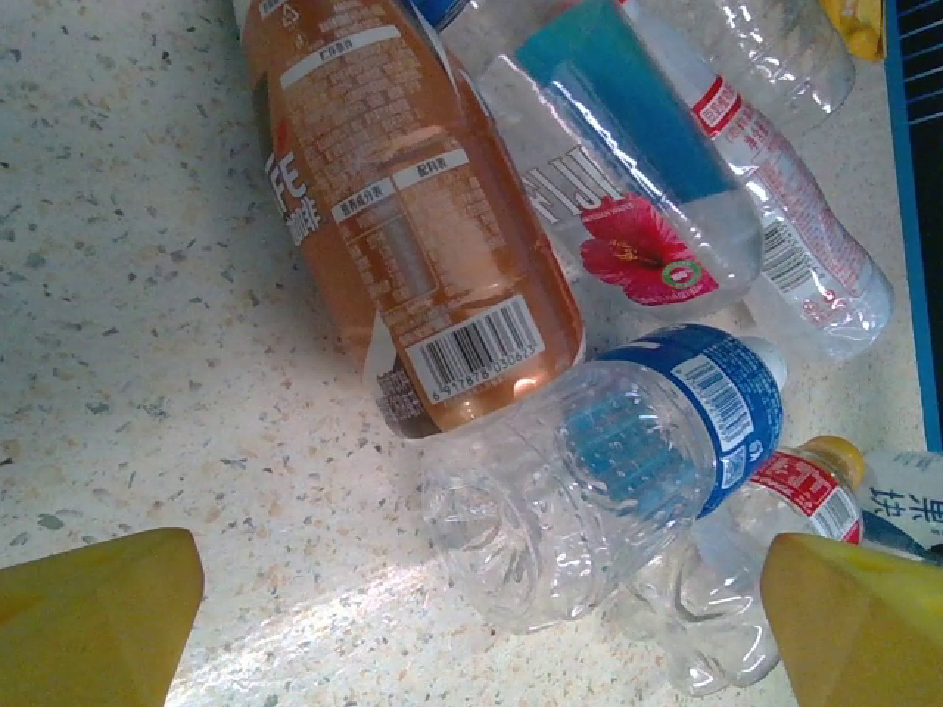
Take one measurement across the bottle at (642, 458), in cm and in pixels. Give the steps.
True size: about 12.4 cm
Endpoints: (445, 559), (776, 391)
Size in pixels = sqrt((776 - 445)^2 + (559 - 391)^2) = 371 px
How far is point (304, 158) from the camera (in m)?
0.123
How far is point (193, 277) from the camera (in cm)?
14.5
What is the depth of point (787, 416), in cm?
33.5
